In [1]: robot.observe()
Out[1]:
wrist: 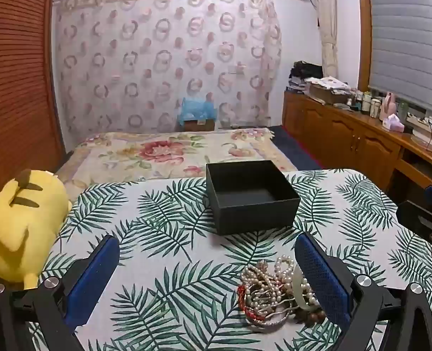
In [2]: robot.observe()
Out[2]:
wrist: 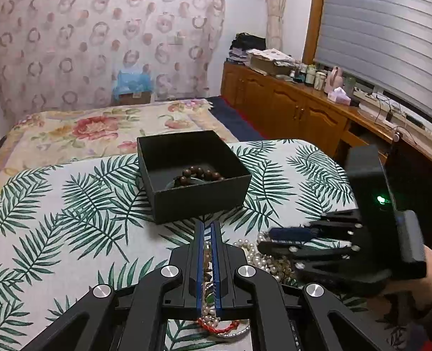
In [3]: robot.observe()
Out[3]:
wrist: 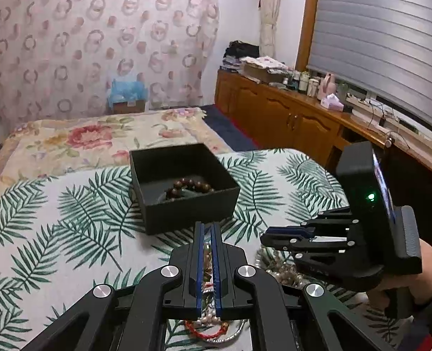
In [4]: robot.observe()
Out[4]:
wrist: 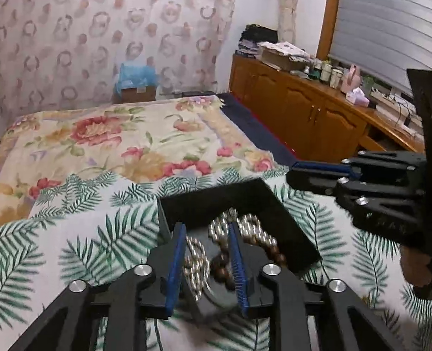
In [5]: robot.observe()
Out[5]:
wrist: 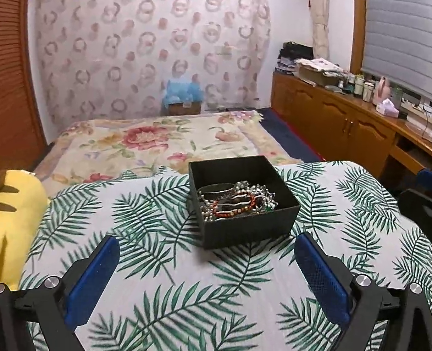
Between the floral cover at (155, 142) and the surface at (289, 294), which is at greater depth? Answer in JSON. {"result": "floral cover at (155, 142)"}
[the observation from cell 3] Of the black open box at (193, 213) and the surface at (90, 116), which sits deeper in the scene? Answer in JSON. {"result": "surface at (90, 116)"}
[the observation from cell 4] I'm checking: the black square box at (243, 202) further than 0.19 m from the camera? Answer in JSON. {"result": true}
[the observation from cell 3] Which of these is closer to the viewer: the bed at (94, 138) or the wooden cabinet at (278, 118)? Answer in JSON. {"result": "bed"}
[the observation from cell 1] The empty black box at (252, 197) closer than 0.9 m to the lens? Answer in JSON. {"result": true}
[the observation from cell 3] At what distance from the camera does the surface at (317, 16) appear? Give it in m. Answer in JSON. {"result_m": 1.49}
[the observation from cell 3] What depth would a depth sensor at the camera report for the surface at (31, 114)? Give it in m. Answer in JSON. {"result_m": 1.45}
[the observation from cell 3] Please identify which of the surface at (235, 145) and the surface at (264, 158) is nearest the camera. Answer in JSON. {"result": "surface at (264, 158)"}
